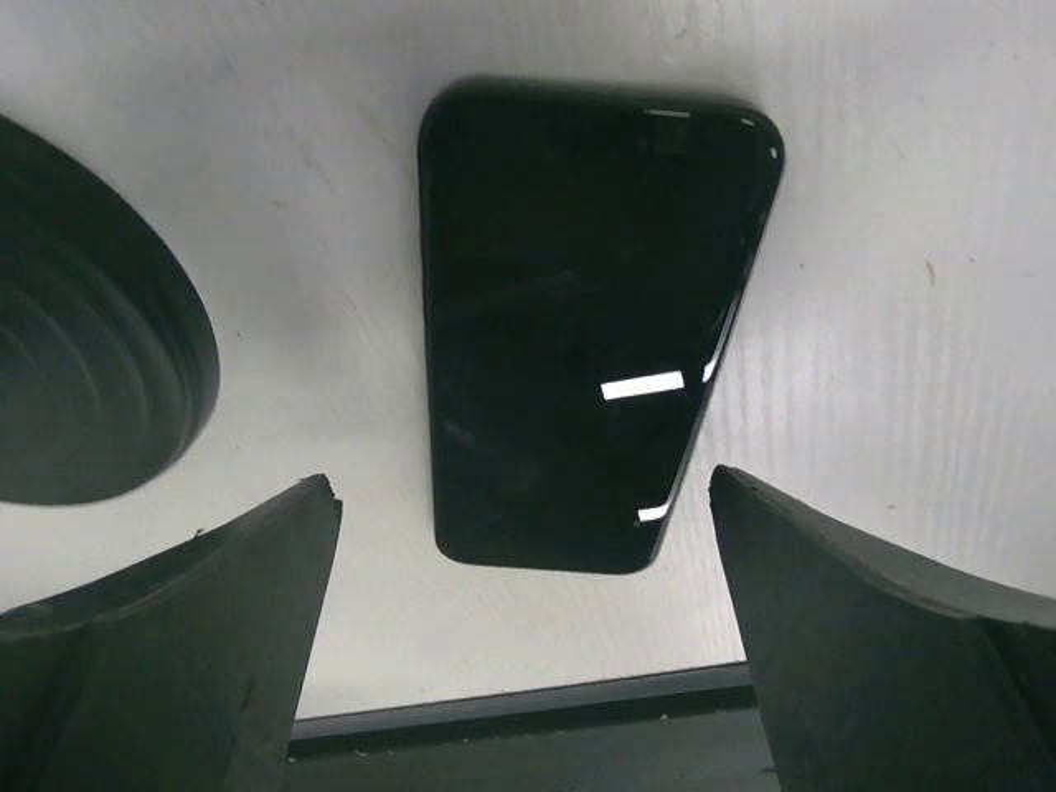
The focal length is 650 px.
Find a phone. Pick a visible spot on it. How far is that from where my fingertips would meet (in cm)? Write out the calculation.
Where the fingertips would meet: at (523, 481), depth ≈ 14.9 cm
Phone: at (596, 215), depth ≈ 13.3 cm
Ahead = object depth - fingertip depth = 13.3 - 14.9 = -1.6 cm
Right of the fingertips ≈ 1.5 cm
Down from the fingertips ≈ -5.7 cm
Total distance = sqrt(ahead^2 + right^2 + down^2) = sqrt((-1.6)^2 + 1.5^2 + (-5.7)^2) = 6.1 cm
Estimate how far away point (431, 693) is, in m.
0.28
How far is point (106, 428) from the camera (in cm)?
16.5
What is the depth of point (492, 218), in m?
0.13
